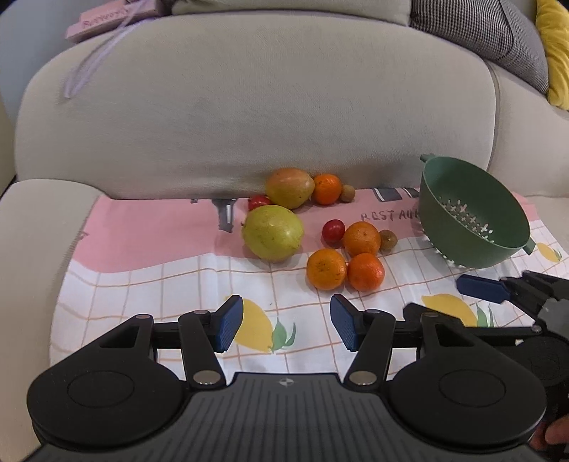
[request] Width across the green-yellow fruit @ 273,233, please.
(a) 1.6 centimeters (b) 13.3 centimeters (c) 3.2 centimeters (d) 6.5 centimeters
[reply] (d) 6.5 centimeters
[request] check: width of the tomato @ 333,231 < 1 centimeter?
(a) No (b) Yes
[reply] (a) No
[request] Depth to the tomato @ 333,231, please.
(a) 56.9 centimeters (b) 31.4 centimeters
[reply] (b) 31.4 centimeters
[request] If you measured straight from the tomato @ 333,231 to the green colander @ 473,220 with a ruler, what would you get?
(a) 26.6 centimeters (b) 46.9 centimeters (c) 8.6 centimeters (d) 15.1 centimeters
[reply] (a) 26.6 centimeters
